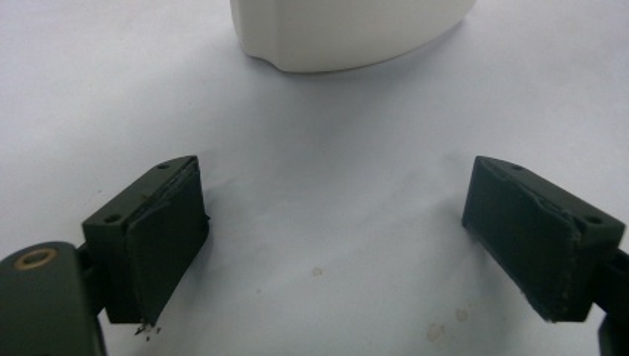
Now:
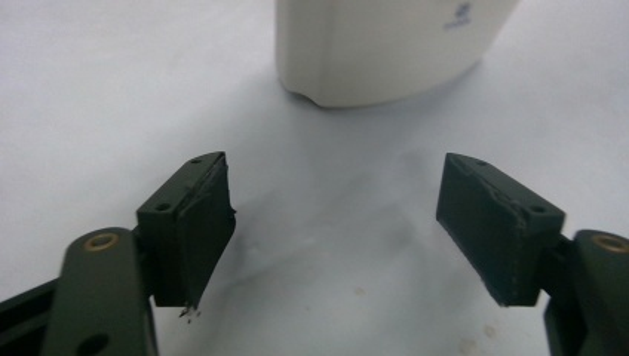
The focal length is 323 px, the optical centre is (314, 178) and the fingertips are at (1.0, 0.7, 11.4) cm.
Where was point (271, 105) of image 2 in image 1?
[230, 71]
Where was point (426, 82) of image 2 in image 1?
[403, 44]
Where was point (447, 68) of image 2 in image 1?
[425, 29]
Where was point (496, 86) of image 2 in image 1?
[480, 50]
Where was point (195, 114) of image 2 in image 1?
[146, 82]
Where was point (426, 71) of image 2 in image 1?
[401, 31]
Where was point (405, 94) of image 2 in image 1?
[380, 58]
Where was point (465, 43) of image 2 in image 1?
[443, 4]
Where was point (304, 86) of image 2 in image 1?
[264, 50]
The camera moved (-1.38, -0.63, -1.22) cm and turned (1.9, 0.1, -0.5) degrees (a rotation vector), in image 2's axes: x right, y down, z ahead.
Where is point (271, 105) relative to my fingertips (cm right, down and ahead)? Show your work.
Match in image 1: (230, 71)
Lens distortion: small
Without the rotation = (230, 71) rotated by (-1.9, -0.1, 0.5) degrees = (231, 82)
Disparity in x = 231 - 271 = -40 px
Pixels from centre = 231 - 314 = -83 px
Depth = (focal length × move right - pixels from centre × move ahead) / disparity = (323 × (-1.38) - (-83) × (-1.22)) / (-40) = (-445.74 - 101.26) / (-40) = -547 / (-40) = 13.7 cm
Right of the camera = (x - centre x) × depth / focal length = (271 - 314) × 13.7 / 323 = -1.8 cm
Down from the camera = (y - centre y) × depth / focal length = (105 - 178) × 13.7 / 323 = -3.1 cm
From the fingertips = (right, down, depth) - fingertips = (-1.8, -3.1, 13.7) - (1.0, 0.7, 11.4) = (-2.8, -3.8, 2.3) cm
Would the fingertips close on that exact spot? no
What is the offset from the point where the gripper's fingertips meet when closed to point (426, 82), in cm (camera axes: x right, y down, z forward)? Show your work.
Match in image 1: (403, 44)
Lens distortion: small
Without the rotation = (403, 44) rotated by (-1.9, -0.1, 0.5) degrees = (402, 57)
Disparity in y = 57 - 82 = -25 px
Pixels from centre = 57 - 178 = -121 px
Depth = (focal length × move down - pixels from centre × move ahead) / disparity = (323 × (-0.63) - (-121) × (-1.22)) / (-25) = (-203.49 - 147.62) / (-25) = -351.11 / (-25) = 14.0 cm
Right of the camera = (x - centre x) × depth / focal length = (426 - 314) × 14.0 / 323 = 4.9 cm
Down from the camera = (y - centre y) × depth / focal length = (82 - 178) × 14.0 / 323 = -4.2 cm
From the fingertips = (right, down, depth) - fingertips = (4.9, -4.2, 14.0) - (1.0, 0.7, 11.4) = (3.9, -4.9, 2.6) cm
Would the fingertips close on that exact spot? no
